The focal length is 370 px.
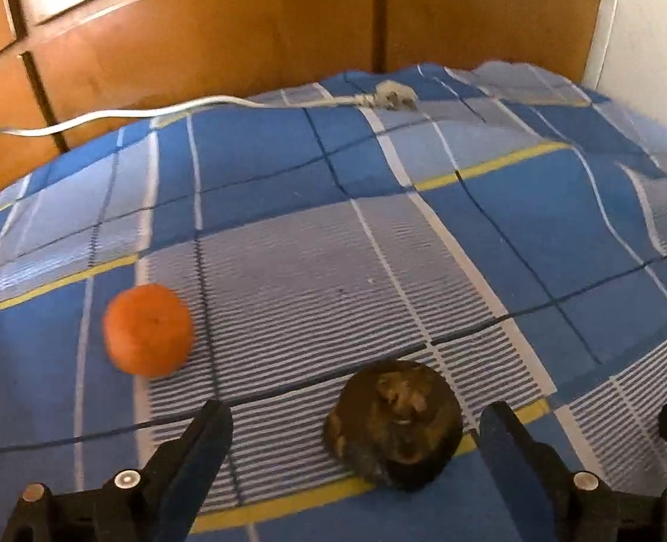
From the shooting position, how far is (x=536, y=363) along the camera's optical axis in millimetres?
141

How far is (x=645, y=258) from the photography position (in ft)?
0.599

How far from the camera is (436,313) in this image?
0.164 m

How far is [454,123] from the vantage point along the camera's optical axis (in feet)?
0.761

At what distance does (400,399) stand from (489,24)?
0.480 metres

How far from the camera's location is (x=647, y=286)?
0.548ft

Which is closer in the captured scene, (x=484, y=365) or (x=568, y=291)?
(x=484, y=365)

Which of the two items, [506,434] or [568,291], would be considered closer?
[506,434]

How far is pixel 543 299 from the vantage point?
0.166 metres

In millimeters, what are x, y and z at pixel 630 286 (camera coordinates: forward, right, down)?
(168, 180, 5)

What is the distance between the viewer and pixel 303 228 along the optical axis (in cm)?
20.6

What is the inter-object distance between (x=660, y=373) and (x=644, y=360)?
0.014 m

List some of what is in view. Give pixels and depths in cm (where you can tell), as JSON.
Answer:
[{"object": "white power cord", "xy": [124, 114]}, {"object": "plug", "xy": [394, 98], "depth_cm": 28.5}, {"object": "dark brown wrinkled fruit", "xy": [395, 424], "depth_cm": 10.6}, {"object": "orange mandarin", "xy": [148, 329], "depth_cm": 13.2}]

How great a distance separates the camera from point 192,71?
0.325m

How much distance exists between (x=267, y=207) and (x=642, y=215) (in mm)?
268

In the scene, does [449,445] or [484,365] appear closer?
[449,445]

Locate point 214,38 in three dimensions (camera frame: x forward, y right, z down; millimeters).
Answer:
(308, -125, -243)

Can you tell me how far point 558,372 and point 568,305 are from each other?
0.044 meters
